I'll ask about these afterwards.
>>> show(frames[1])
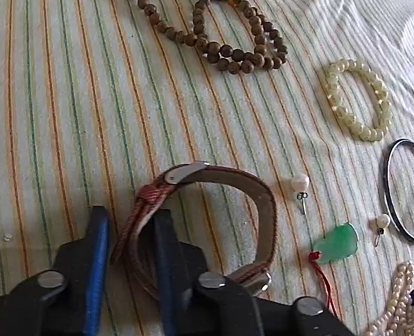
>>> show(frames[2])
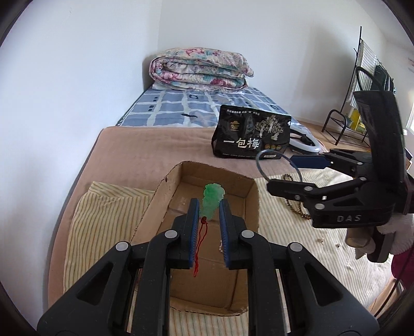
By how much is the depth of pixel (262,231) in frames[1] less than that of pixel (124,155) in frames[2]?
280 millimetres
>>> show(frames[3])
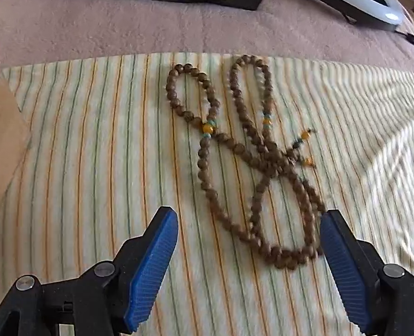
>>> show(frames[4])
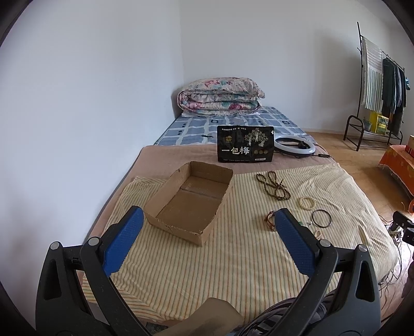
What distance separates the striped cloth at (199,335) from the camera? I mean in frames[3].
132 millimetres
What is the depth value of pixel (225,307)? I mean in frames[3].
140 millimetres
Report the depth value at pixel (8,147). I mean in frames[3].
123 millimetres
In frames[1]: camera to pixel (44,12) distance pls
138 millimetres
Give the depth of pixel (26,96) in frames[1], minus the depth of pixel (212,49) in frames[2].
-791 millimetres
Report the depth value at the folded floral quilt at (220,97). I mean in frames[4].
1252 millimetres
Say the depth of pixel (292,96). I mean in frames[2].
1629 millimetres
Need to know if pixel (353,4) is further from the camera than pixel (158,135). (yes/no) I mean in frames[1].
yes
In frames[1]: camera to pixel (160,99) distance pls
142 millimetres
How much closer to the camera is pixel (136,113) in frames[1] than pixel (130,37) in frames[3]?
66 millimetres
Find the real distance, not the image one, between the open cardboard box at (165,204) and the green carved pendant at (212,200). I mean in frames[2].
193 millimetres
